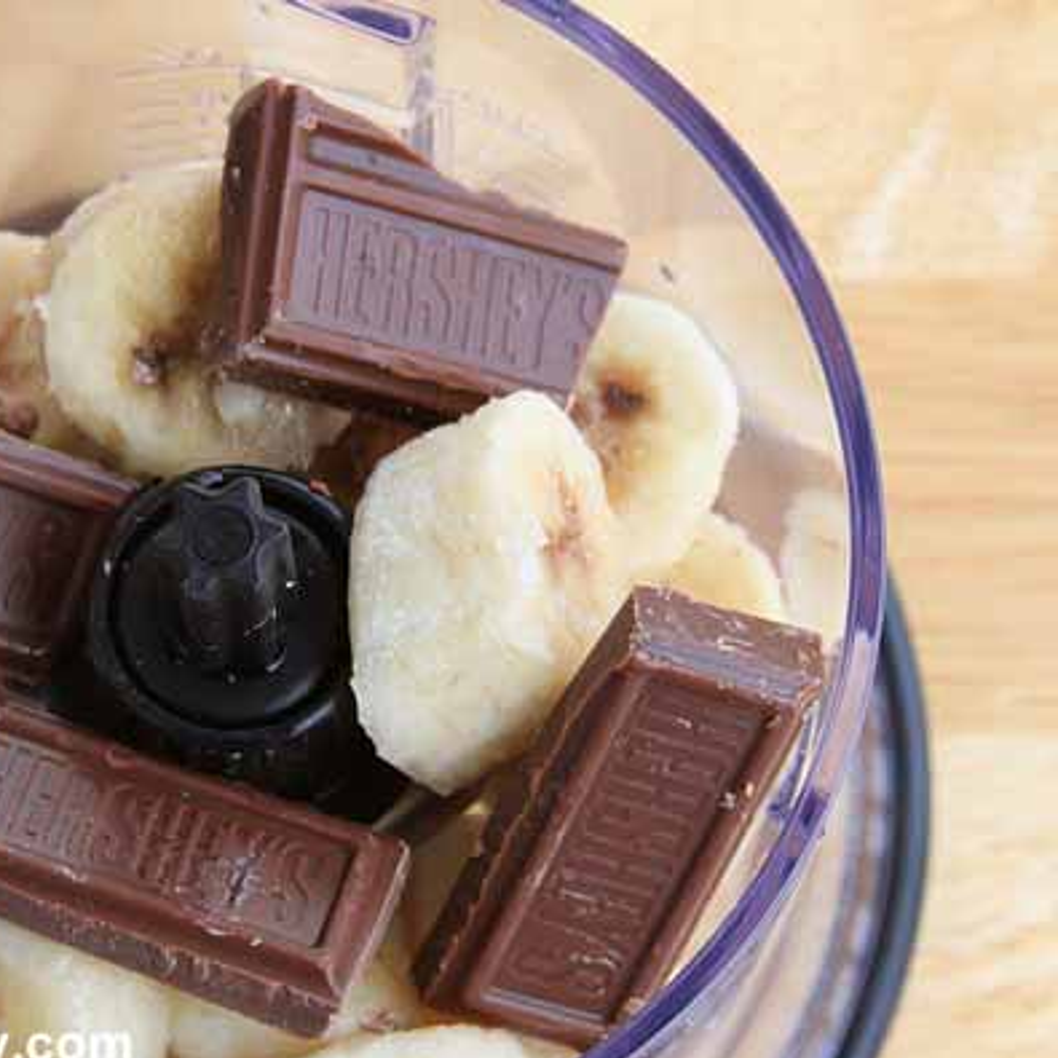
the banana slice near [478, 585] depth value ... 237 mm
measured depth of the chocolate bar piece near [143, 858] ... 236 mm
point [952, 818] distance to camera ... 282 mm
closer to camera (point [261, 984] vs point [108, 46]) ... Point [261, 984]
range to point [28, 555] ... 251 mm
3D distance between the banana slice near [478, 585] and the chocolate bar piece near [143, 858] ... 32 mm
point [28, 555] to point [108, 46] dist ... 62 mm
